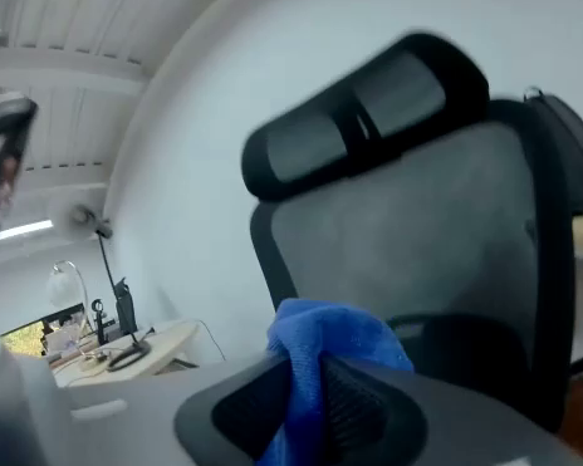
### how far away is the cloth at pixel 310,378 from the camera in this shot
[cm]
About 8.4 centimetres.

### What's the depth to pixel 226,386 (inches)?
About 2.2 inches.

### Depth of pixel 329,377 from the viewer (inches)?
About 3.2 inches.

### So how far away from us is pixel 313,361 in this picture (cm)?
About 8.8 centimetres.

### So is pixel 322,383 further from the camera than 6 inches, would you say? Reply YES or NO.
NO.

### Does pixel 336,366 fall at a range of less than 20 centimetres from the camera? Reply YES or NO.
YES.

